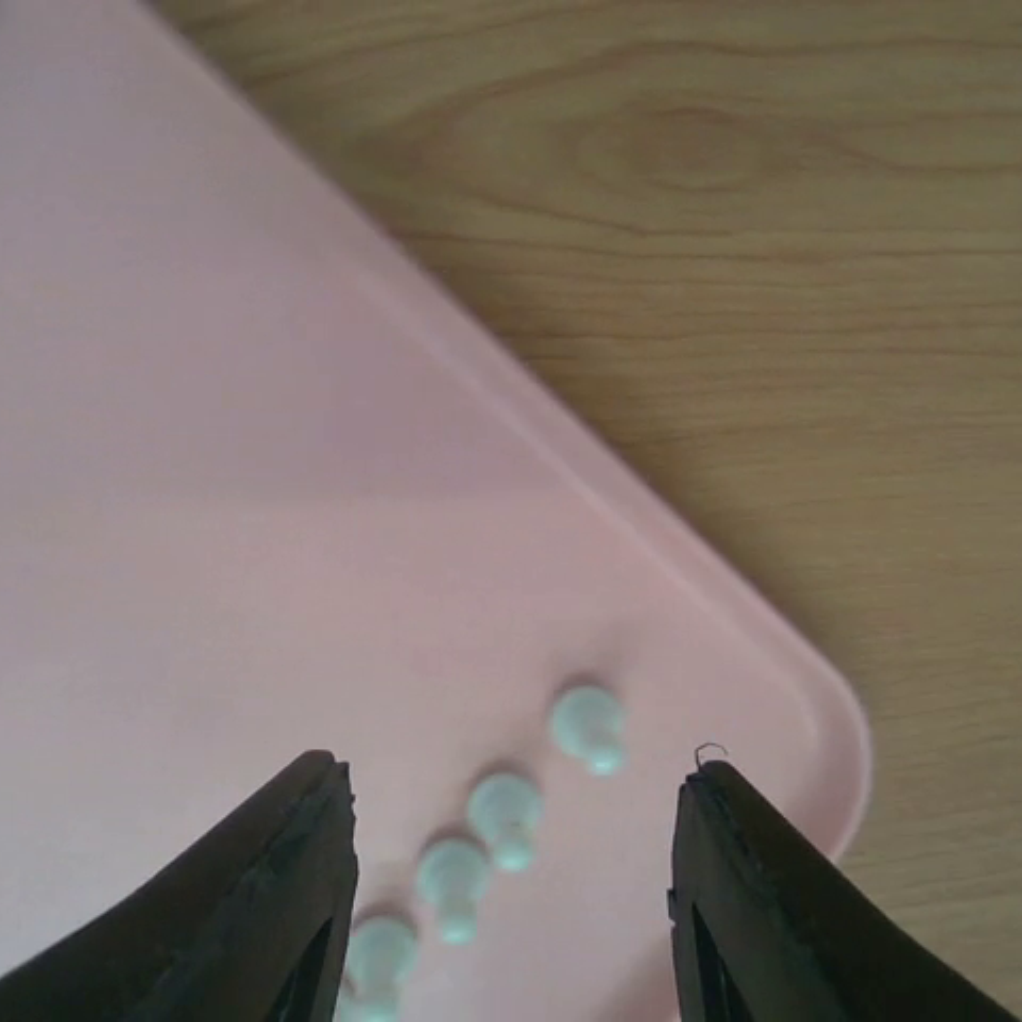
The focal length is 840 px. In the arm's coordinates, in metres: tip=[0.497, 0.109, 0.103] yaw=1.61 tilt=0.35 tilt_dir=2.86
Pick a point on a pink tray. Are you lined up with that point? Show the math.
Pink tray: at (205, 505)
Where the gripper would land: (478, 619)
Offset right in the image ≈ -0.056 m
Offset up in the image ≈ 0.025 m
Image right, in the arm's axes = (cos(yaw), sin(yaw)) = (cos(1.61), sin(1.61)) = (-0.039, 0.999)
Image up, in the arm's axes = (-sin(yaw), cos(yaw)) = (-0.999, -0.039)
Move = offset right * image right + offset up * image up = -0.056 * (-0.039, 0.999) + 0.025 * (-0.999, -0.039) = (-0.023, -0.057) m
Goal = tip + move = (0.497, 0.109) + (-0.023, -0.057) = (0.474, 0.052) m
Distance to move = sqrt((-0.023)^2 + (-0.057)^2) = 0.061 m
Lined up (within 0.02 m)? 0.061 >= 0.02, so no
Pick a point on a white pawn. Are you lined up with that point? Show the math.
White pawn: at (503, 803)
Where the gripper would land: (478, 619)
Offset right in the image ≈ 0.005 m
Offset up in the image ≈ -0.042 m
Image right, in the arm's axes = (cos(yaw), sin(yaw)) = (cos(1.61), sin(1.61)) = (-0.039, 0.999)
Image up, in the arm's axes = (-sin(yaw), cos(yaw)) = (-0.999, -0.039)
Move = offset right * image right + offset up * image up = 0.005 * (-0.039, 0.999) + (-0.042) * (-0.999, -0.039) = (0.042, 0.007) m
Goal = tip + move = (0.497, 0.109) + (0.042, 0.007) = (0.539, 0.116) m
Distance to move = sqrt(0.042^2 + 0.007^2) = 0.043 m
Lined up (within 0.02 m)? 0.043 >= 0.02, so no
